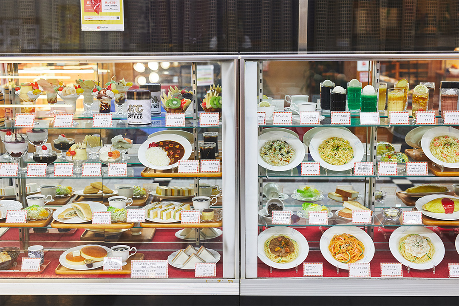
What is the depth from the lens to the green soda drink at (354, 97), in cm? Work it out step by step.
Edge pixels: (354, 79), (353, 111)
Physical size across the line of sight ≈ 22.7 cm
Size in the image = √((354 − 353)² + (111 − 79)²) = 32 px
Focal length ≈ 370 px
Depth = focal length × physical size ÷ size in the image = 370 × 22.7 ÷ 32 = 262.5 cm
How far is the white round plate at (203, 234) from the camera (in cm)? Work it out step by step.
Edge pixels: (175, 233), (222, 233)
Physical size across the line of sight ≈ 39.4 cm
Size in the image = 222 − 175 = 47 px
Depth = focal length × physical size ÷ size in the image = 370 × 39.4 ÷ 47 = 310.2 cm
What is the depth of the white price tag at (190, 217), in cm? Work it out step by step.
Edge pixels: (180, 216), (199, 216)
Physical size across the line of sight ≈ 13.4 cm
Size in the image = 199 − 180 = 19 px
Depth = focal length × physical size ÷ size in the image = 370 × 13.4 ÷ 19 = 260.9 cm
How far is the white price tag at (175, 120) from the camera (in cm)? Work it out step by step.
Edge pixels: (165, 119), (184, 119)
Physical size across the line of sight ≈ 13.2 cm
Size in the image = 184 − 165 = 19 px
Depth = focal length × physical size ÷ size in the image = 370 × 13.2 ÷ 19 = 257.1 cm
